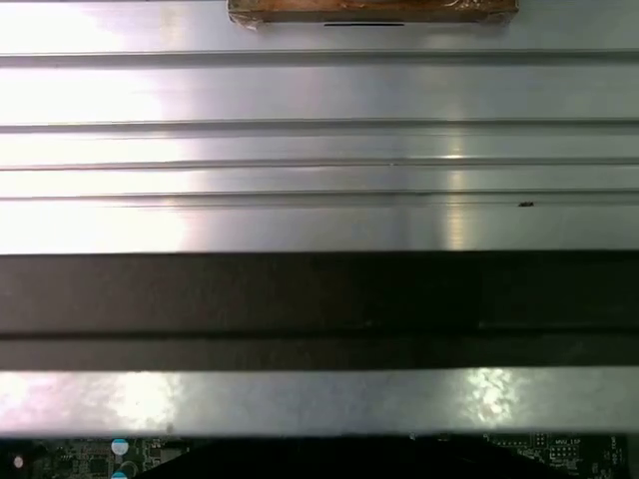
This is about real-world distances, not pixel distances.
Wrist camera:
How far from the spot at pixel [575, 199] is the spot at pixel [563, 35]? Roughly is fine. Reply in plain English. 4 inches or so.
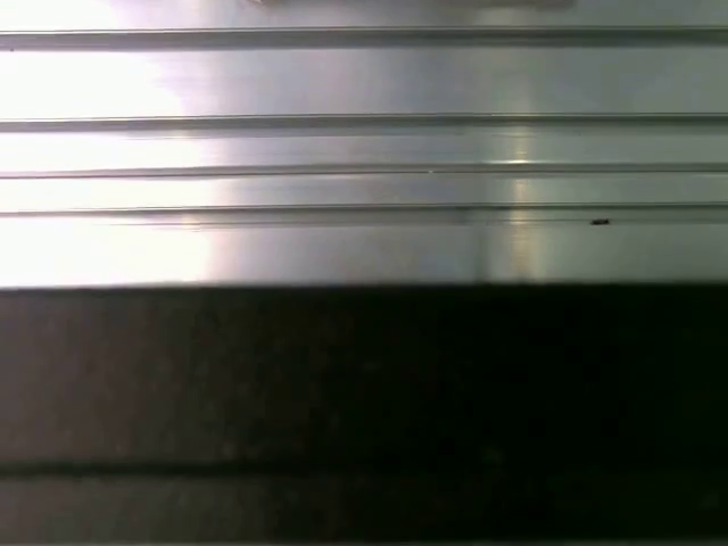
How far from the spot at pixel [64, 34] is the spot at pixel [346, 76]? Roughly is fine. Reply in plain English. 5 inches or so.
